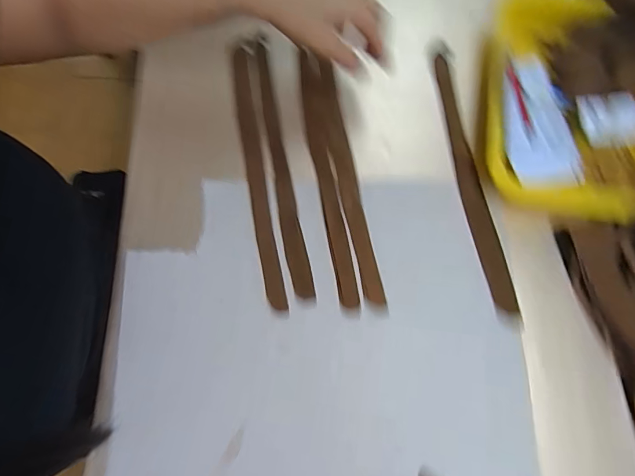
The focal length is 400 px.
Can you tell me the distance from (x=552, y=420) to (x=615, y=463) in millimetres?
67

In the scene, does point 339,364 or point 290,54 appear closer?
point 339,364

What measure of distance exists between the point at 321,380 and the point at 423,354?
4.10 inches

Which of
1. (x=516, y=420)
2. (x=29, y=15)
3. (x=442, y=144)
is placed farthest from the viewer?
(x=442, y=144)

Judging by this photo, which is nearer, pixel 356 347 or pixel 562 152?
pixel 356 347

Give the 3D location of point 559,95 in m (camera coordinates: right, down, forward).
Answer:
(0.271, -0.160, 0.463)

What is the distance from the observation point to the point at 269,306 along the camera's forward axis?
1.325ft

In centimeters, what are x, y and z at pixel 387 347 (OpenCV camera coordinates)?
(6.9, 10.9, 40.0)

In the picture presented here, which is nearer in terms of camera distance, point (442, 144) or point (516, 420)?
point (516, 420)

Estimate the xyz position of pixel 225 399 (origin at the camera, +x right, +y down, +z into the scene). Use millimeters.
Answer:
(-93, 162, 391)

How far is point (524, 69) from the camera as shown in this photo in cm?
49.0

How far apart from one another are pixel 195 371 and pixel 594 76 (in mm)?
525

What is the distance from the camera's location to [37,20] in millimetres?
327

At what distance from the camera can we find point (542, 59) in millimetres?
482

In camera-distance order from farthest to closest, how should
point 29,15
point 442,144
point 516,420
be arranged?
point 442,144 > point 516,420 > point 29,15

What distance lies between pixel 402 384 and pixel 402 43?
0.374 meters

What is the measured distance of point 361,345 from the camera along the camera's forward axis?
0.402 m

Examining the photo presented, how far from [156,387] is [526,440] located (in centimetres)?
36.3

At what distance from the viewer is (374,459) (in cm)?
38.1

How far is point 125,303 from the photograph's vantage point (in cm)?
39.2

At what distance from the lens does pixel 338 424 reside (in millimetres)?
391

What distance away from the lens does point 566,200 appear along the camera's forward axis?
0.418 metres

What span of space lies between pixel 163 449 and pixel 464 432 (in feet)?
0.943
